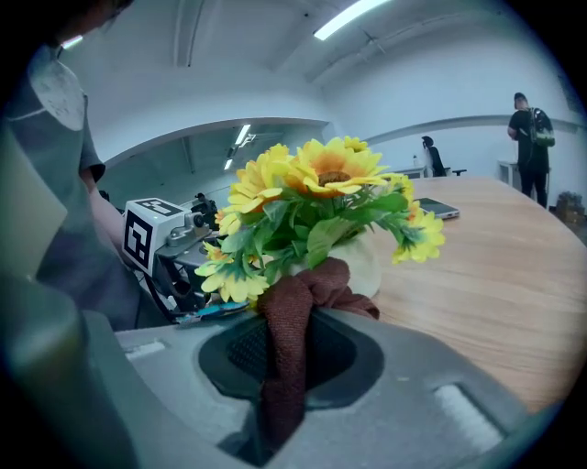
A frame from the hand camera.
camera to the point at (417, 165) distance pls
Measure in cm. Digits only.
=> 145.8
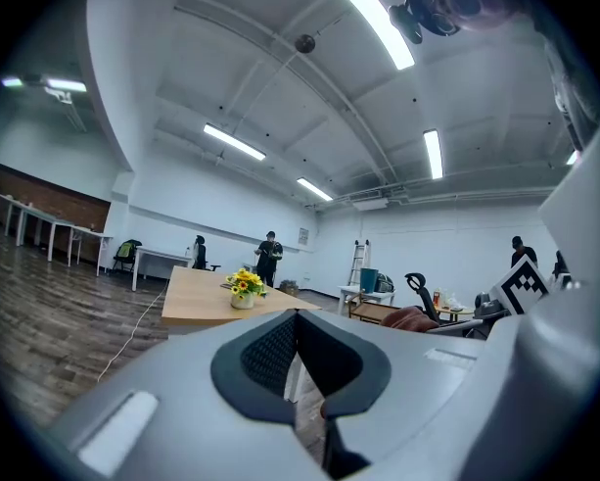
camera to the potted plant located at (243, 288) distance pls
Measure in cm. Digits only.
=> 57.3
